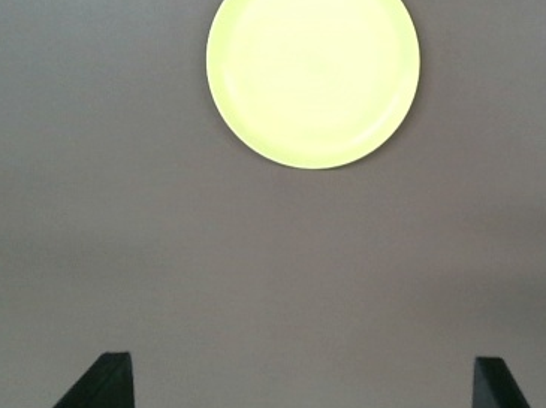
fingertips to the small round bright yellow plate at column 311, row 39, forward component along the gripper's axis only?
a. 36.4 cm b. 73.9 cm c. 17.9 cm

a. 36.4 cm

